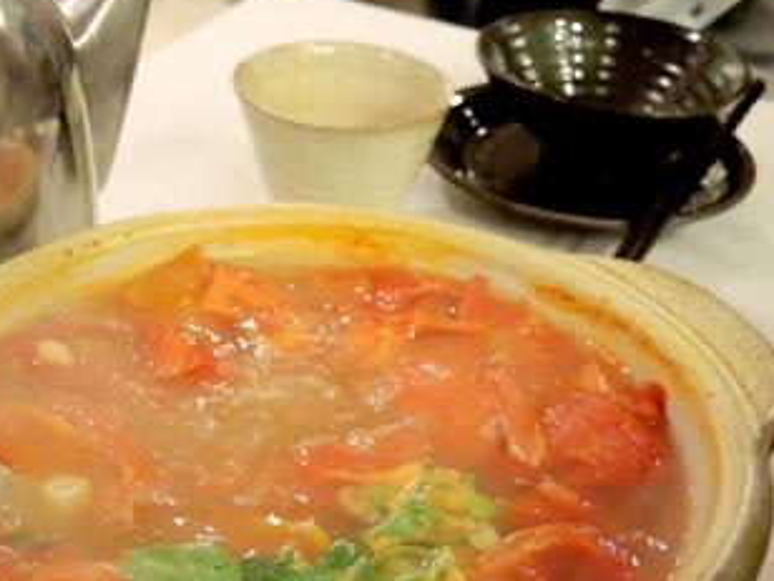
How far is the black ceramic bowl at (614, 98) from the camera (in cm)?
57.0
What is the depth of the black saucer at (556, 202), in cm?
58.1
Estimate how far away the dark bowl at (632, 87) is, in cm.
57.0
